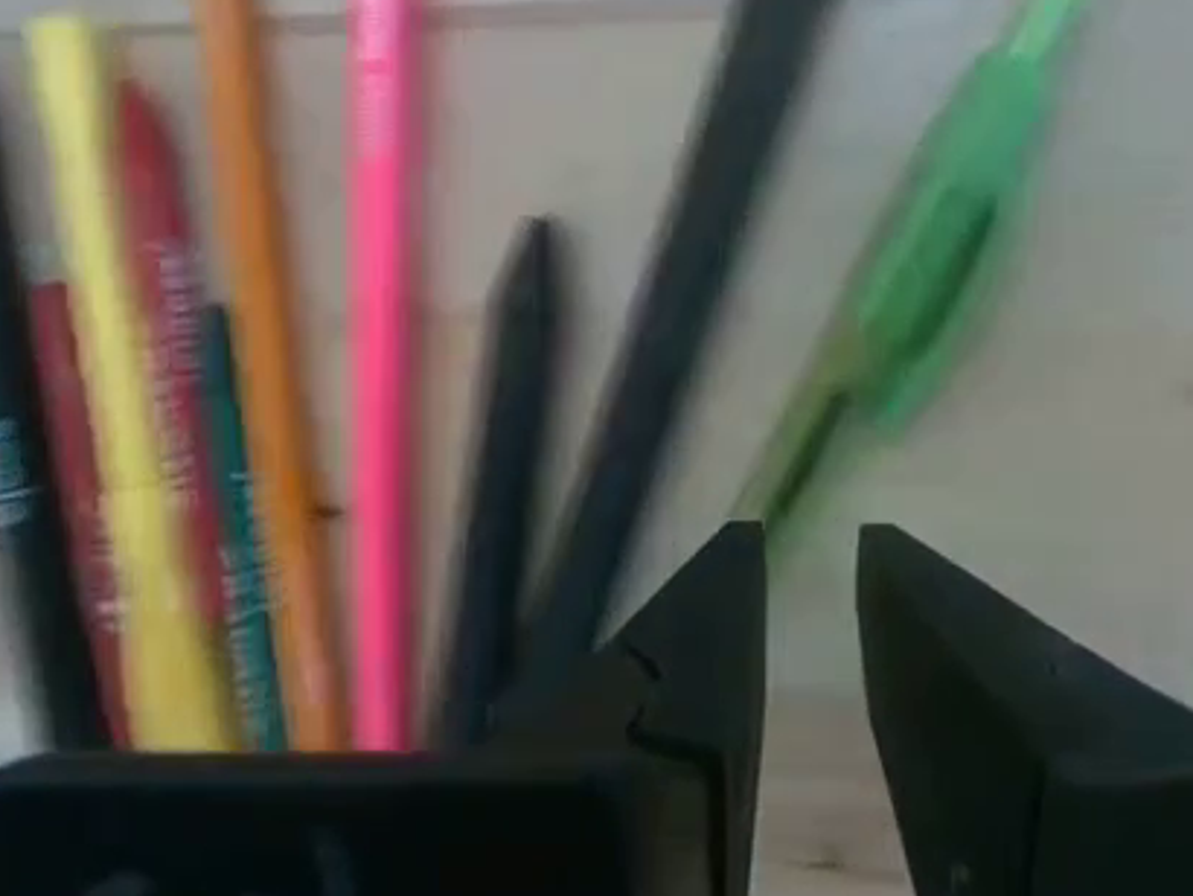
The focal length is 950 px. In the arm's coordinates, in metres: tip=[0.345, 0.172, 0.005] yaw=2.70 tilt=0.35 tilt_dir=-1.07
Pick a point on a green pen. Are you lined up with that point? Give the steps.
Green pen: pixel (938, 245)
Going straight down, the gripper lands at: (839, 517)
Gap right in the image ≈ 0.012 m
Gap up in the image ≈ 0.036 m
Image right, in the arm's axes = (cos(yaw), sin(yaw)) = (cos(2.70), sin(2.70)) = (-0.904, 0.427)
Image up, in the arm's axes = (-sin(yaw), cos(yaw)) = (-0.427, -0.904)
Move = gap right × image right + gap up × image up = 0.012 × (-0.904, 0.427) + 0.036 × (-0.427, -0.904) = (-0.026, -0.027) m
New position = tip + move = (0.345, 0.172) + (-0.026, -0.027) = (0.319, 0.145) m
Length of the move = √((-0.026)² + (-0.027)²) = 0.037 m
Lined up (within 0.02 m)? 0.037 ≥ 0.02, so no
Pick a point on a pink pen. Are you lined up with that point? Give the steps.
Pink pen: pixel (382, 304)
Going straight down, the gripper lands at: (839, 517)
Gap right in the image ≈ -0.068 m
Gap up in the image ≈ 0.027 m
Image right, in the arm's axes = (cos(yaw), sin(yaw)) = (cos(2.70), sin(2.70)) = (-0.904, 0.427)
Image up, in the arm's axes = (-sin(yaw), cos(yaw)) = (-0.427, -0.904)
Move = gap right × image right + gap up × image up = -0.068 × (-0.904, 0.427) + 0.027 × (-0.427, -0.904) = (0.050, -0.053) m
New position = tip + move = (0.345, 0.172) + (0.050, -0.053) = (0.395, 0.119) m
Length of the move = √(0.050² + (-0.053)²) = 0.073 m
Lined up (within 0.02 m)? 0.073 ≥ 0.02, so no
